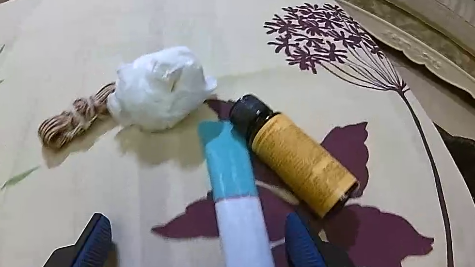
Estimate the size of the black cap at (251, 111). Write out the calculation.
Real span: about 1.9 cm
Edges: (236, 131), (261, 100)
Span in the image = sqrt((261 - 236)^2 + (131 - 100)^2) = 40 px
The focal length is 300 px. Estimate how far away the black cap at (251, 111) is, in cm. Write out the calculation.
Depth = focal length * real span / span in the image = 300 * 1.9 / 40 = 14.2 cm
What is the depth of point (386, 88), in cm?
17.8
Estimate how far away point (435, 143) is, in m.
0.150
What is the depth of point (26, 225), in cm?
12.1
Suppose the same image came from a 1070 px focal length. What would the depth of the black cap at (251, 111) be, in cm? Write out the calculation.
Depth = focal length * real span / span in the image = 1070 * 1.9 / 40 = 50.8 cm
